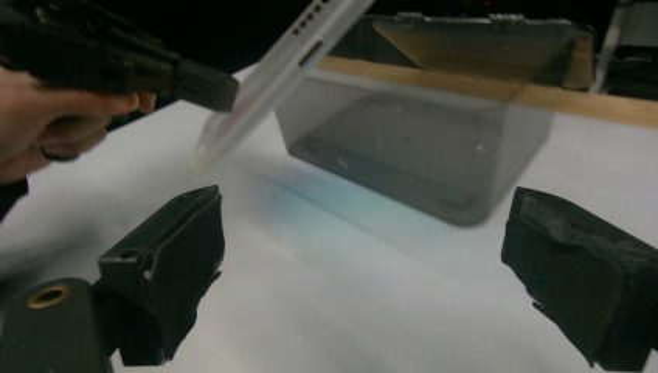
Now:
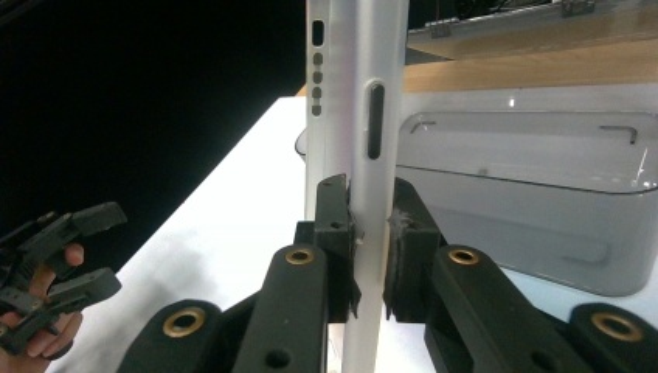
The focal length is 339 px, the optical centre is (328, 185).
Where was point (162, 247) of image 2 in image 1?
[112, 142]
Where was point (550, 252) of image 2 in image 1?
[423, 178]
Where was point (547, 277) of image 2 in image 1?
[420, 209]
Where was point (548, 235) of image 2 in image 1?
[423, 159]
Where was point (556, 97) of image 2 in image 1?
[482, 106]
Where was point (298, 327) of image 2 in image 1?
on the gripper
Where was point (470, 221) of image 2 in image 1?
[375, 146]
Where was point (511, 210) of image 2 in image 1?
[402, 132]
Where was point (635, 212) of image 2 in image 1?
[473, 133]
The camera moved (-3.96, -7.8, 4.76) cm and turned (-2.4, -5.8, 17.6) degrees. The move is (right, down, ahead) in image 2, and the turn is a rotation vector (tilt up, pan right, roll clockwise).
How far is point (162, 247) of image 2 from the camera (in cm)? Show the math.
Same point in image 1: (112, 142)
Lens distortion: small
With the camera's turn undone = (112, 142) rotated by (2.4, 5.8, -17.6) degrees = (152, 189)
Parallax in y = 189 - 247 = -58 px
Pixels from centre = 189 - 185 = 4 px
Depth = (focal length * move down - pixels from centre * move ahead) / parallax = (339 * (-7.8) - 4 * 4.76) / (-58) = (-2644.2 - 19.04) / (-58) = -2663.24 / (-58) = 45.9 cm
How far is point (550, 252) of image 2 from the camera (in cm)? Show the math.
Same point in image 1: (423, 178)
Lens distortion: small
With the camera's turn undone = (423, 178) rotated by (2.4, 5.8, -17.6) degrees = (452, 129)
Parallax in y = 129 - 252 = -123 px
Pixels from centre = 129 - 185 = -56 px
Depth = (focal length * move down - pixels from centre * move ahead) / parallax = (339 * (-7.8) - (-56) * 4.76) / (-123) = (-2644.2 - (-266.56)) / (-123) = -2377.64 / (-123) = 19.3 cm
